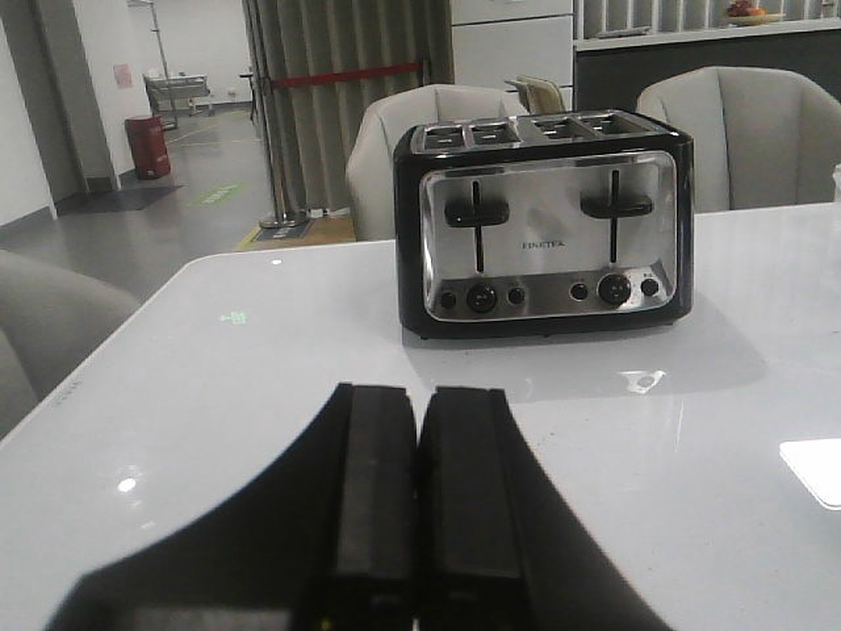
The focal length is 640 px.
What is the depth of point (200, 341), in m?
0.66
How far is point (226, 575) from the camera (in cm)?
6.5
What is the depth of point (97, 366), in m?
0.62
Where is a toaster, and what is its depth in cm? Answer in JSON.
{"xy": [544, 224], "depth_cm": 54.9}
